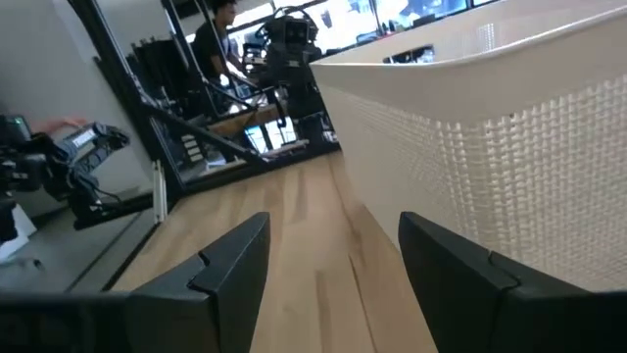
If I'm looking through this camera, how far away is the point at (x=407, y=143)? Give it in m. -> Roughly 0.192 m
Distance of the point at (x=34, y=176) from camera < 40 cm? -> No
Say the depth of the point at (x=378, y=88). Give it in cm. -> Roughly 19.5 cm
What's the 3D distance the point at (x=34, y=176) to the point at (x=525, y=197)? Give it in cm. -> Roughly 85.7 cm
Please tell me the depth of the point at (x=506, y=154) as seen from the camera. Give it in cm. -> Roughly 13.7 cm
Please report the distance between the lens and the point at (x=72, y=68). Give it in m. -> Roughly 3.178 m
